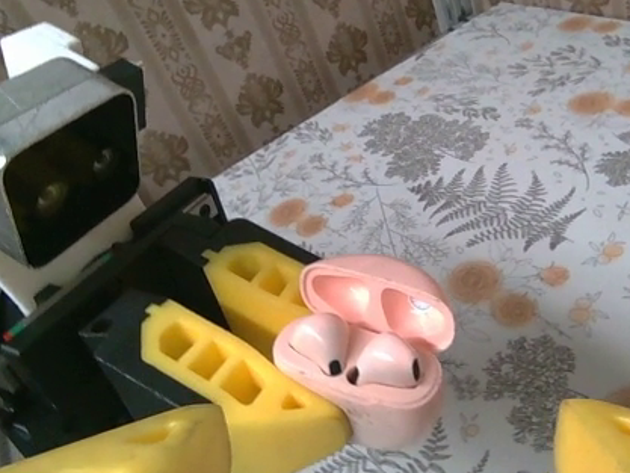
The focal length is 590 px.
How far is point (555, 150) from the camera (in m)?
0.518
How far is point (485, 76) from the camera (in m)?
0.662
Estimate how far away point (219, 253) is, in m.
0.190
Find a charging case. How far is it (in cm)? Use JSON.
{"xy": [378, 295], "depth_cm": 16.2}
